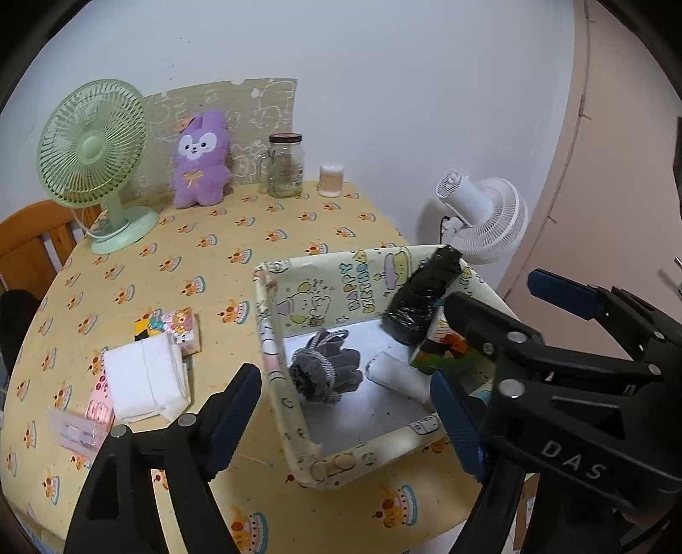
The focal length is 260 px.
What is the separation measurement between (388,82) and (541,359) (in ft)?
2.377

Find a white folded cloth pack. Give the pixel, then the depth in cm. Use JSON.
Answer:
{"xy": [145, 375], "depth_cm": 17.3}

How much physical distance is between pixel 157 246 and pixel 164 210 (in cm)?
16.9

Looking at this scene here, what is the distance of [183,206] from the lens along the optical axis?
0.473 metres

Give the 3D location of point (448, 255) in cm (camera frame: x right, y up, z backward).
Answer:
(9.3, 3.8, -21.8)

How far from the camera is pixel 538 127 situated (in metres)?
0.658

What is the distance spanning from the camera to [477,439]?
0.066m

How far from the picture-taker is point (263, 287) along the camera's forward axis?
6.98 inches

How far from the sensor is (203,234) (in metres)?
0.404

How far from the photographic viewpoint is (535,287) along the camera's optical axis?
0.141 m

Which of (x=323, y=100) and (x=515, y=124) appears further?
(x=515, y=124)

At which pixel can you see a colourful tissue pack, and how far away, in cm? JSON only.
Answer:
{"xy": [448, 350], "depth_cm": 21.4}

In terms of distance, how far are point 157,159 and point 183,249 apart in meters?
0.338

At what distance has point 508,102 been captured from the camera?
1.897 ft

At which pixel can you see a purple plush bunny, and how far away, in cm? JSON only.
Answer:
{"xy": [200, 160], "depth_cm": 43.1}

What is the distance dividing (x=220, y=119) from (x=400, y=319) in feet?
1.825

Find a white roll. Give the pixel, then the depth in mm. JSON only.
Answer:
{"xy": [397, 375], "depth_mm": 223}

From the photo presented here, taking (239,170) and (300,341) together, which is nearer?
(300,341)

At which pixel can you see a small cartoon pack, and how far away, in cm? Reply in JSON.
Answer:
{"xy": [179, 328], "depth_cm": 22.9}

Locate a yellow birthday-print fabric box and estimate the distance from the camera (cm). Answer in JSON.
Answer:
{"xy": [281, 354], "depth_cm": 15.1}

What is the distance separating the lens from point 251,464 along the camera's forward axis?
0.557ft

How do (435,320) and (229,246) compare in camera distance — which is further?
(229,246)

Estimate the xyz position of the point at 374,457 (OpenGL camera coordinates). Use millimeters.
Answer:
(14, -73, -104)
